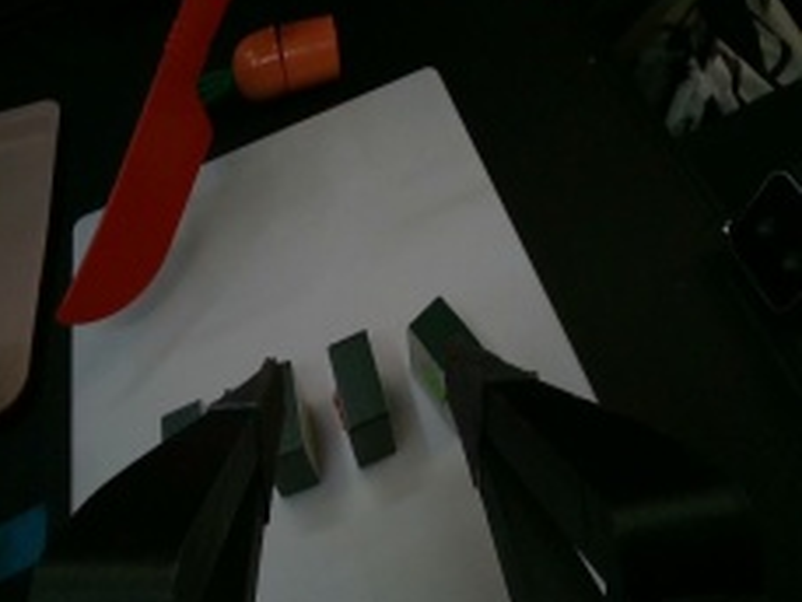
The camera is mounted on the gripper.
At what distance from the camera does the dark green block located at x=358, y=390 appear, in meters? A rough figure will do. Answer: ~0.26 m
Would a ruler show the dark green block located at x=358, y=390 as wider than 0.04 m? Answer: no
